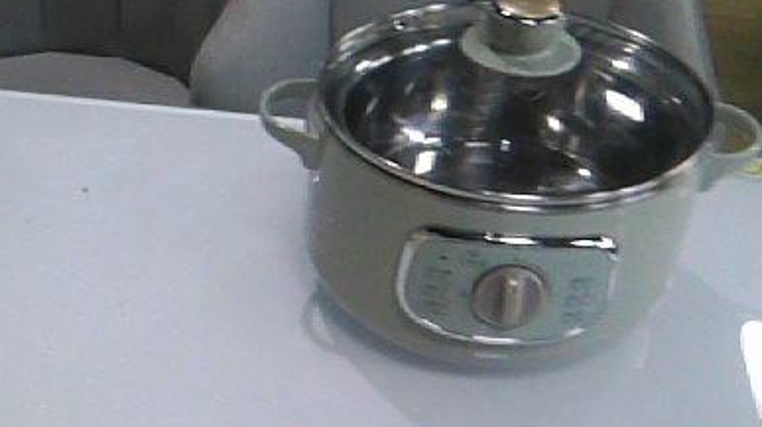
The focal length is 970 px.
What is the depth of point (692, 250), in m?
0.719
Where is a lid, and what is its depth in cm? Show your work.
Pixel: (615, 128)
Edge pixels: (319, 99), (709, 99)
Apparent size = 709 - 319 = 390 px
Real size ≈ 23.7 cm
Depth = focal length · real size / apparent size = 970 · 23.7 / 390 = 58.9 cm
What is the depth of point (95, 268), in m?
0.680
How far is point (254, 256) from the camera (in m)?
0.698
